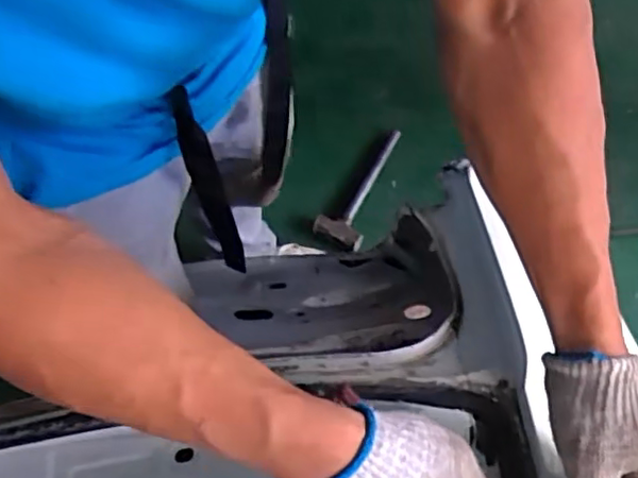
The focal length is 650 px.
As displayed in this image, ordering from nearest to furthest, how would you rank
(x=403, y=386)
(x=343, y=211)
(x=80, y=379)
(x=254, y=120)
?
(x=80, y=379) < (x=403, y=386) < (x=254, y=120) < (x=343, y=211)

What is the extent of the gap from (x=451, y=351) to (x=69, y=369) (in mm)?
367

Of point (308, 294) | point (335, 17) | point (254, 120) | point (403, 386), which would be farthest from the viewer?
point (335, 17)

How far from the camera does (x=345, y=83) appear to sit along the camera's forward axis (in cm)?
160.3

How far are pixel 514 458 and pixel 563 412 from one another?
9.6 cm

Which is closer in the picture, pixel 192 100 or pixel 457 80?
pixel 457 80

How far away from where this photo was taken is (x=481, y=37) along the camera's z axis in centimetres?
36.5

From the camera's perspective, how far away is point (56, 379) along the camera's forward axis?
0.336m

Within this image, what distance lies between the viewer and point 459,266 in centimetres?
67.0

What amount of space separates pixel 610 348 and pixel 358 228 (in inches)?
40.97

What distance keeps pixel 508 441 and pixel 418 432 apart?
0.489ft

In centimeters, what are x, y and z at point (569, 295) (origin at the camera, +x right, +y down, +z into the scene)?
(15.4, 3.5, 38.8)

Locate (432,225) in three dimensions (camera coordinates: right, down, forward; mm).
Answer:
(126, -15, 717)

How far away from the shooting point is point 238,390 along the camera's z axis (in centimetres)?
35.3

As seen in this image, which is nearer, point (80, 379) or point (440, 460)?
point (80, 379)

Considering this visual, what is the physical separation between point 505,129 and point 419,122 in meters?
1.187

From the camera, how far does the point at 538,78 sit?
35.6cm

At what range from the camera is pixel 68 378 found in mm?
335

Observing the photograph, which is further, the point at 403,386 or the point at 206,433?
the point at 403,386

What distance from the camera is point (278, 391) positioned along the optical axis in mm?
357

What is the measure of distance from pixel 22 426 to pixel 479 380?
39.9 centimetres

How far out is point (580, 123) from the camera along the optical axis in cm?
36.4

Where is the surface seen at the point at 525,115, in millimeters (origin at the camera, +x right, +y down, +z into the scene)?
(118, -71, 364)
